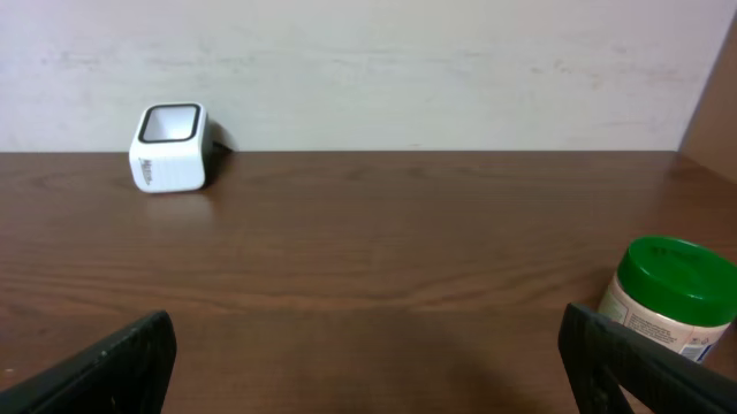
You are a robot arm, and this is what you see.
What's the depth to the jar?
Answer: Roughly 22.5 cm from the viewpoint.
